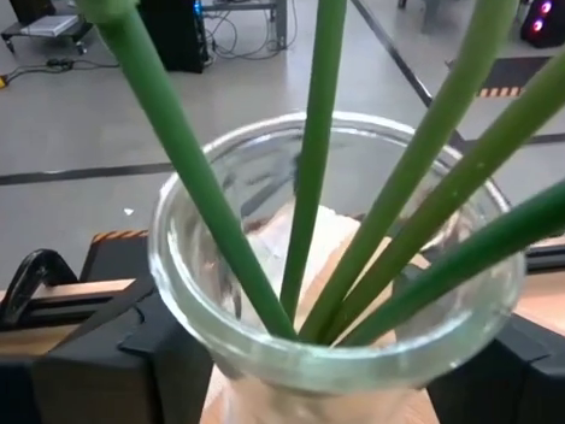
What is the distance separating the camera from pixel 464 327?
0.057 m

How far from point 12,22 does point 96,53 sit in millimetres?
1011

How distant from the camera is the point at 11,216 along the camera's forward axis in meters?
1.645

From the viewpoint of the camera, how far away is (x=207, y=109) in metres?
2.257

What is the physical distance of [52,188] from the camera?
1.771 meters

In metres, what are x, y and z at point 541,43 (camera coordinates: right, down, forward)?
(1.915, -1.242, 2.861)

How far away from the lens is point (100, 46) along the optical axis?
2761 mm

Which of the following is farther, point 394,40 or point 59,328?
point 394,40

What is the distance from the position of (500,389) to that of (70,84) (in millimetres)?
2850

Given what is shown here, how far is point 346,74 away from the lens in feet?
8.362

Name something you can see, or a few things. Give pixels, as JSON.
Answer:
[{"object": "clear glass vase", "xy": [334, 345]}]

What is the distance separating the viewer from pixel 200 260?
0.081 meters

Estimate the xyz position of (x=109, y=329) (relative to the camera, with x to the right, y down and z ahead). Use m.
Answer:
(-0.030, 0.020, 0.066)

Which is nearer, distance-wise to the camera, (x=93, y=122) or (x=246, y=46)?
(x=93, y=122)

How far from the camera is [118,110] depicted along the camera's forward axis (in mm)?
2239

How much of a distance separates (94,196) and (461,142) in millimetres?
1849

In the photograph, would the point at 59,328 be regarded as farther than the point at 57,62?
No

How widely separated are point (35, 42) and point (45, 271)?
123.10 inches
